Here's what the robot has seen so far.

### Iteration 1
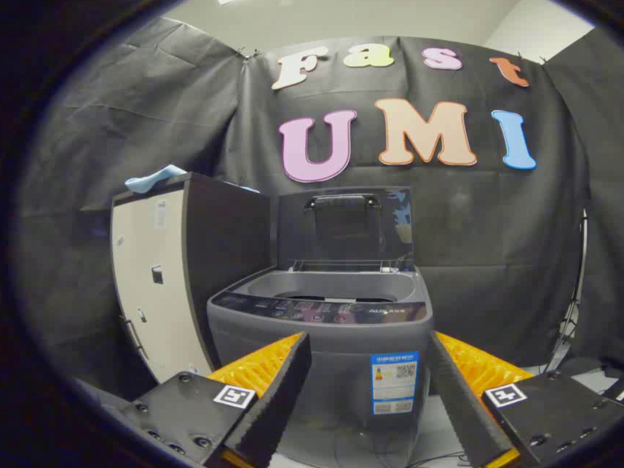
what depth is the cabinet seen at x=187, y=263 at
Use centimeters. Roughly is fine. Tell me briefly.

37 cm from the camera.

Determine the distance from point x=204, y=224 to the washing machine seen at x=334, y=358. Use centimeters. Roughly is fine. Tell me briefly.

34 cm


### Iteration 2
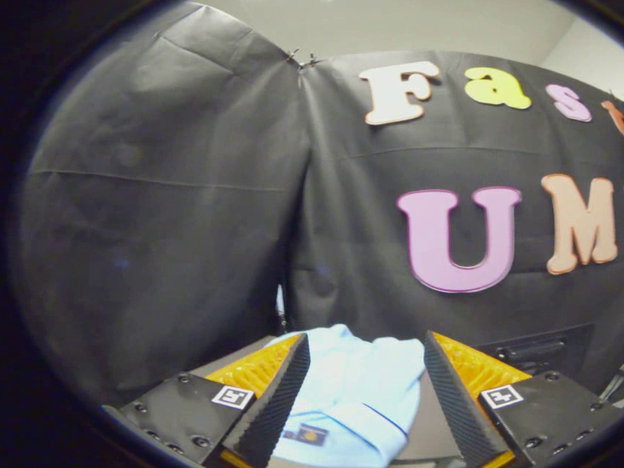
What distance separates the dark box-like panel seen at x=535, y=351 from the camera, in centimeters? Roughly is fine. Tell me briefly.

Roughly 25 cm from the viewpoint.

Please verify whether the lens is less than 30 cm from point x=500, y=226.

no

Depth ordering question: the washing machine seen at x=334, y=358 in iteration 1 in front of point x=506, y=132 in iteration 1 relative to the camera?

yes


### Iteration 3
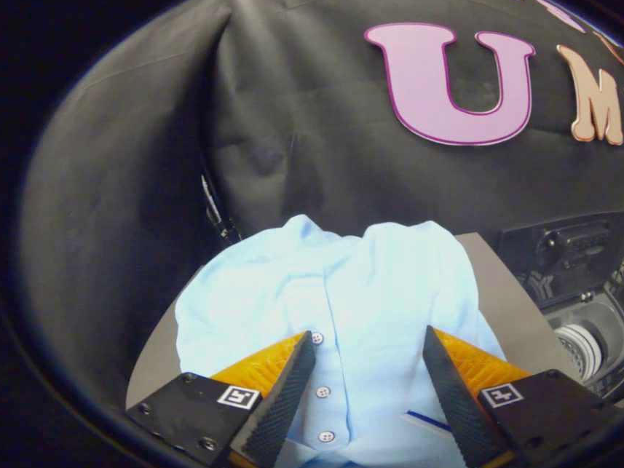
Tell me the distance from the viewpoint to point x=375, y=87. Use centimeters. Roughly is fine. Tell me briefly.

It's about 35 cm away.

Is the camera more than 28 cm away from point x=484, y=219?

yes

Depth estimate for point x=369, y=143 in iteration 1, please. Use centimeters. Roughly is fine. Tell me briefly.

It's about 80 cm away.

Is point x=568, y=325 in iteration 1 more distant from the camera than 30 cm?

yes

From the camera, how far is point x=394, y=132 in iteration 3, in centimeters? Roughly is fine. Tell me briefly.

Its depth is about 38 cm.

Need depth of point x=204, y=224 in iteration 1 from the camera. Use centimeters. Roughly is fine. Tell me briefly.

Roughly 42 cm from the viewpoint.

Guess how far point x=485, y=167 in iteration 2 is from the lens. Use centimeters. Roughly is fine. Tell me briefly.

Roughly 53 cm.

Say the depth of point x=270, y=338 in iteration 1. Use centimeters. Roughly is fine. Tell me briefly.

The depth is 27 cm.

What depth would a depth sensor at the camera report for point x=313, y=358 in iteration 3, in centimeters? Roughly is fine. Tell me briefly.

I'd say 13 cm.

